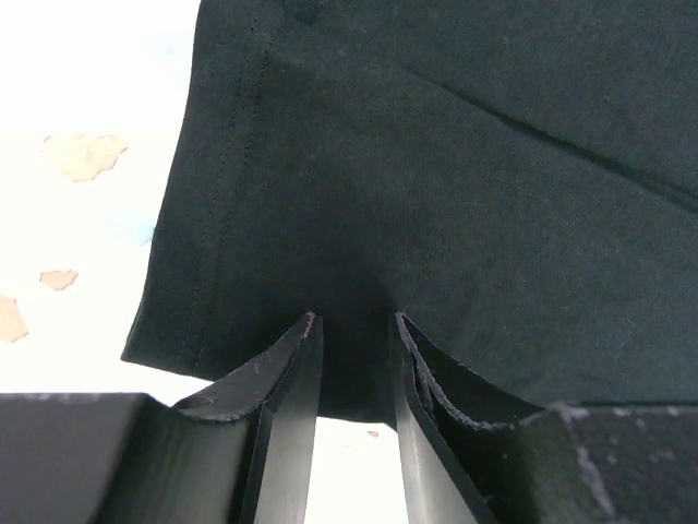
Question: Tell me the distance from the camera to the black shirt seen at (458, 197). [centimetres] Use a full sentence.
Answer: The distance from the camera to the black shirt seen at (458, 197) comes out to 14.2 cm.

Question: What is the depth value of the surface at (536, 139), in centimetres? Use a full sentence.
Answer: In this image, the depth of the surface at (536, 139) is roughly 13.8 cm.

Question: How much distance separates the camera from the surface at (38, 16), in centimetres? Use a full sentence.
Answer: Measured from the camera, the surface at (38, 16) is 11.7 cm away.

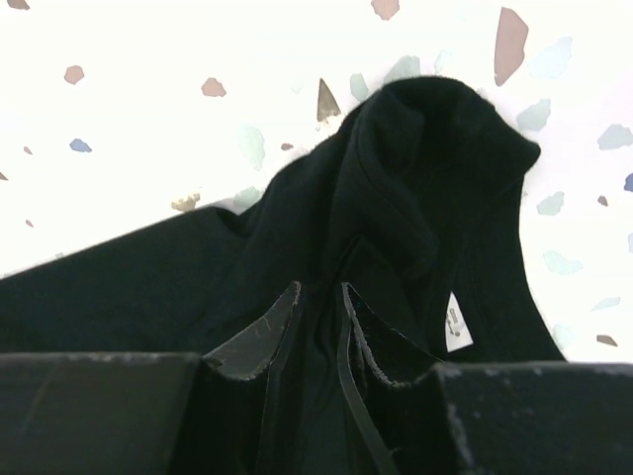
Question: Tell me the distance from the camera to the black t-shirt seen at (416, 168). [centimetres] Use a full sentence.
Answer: The distance from the camera to the black t-shirt seen at (416, 168) comes out to 16.4 cm.

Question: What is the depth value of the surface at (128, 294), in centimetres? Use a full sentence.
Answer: In this image, the depth of the surface at (128, 294) is roughly 19.8 cm.

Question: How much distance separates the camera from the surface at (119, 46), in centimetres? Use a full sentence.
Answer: Measured from the camera, the surface at (119, 46) is 16.7 cm away.

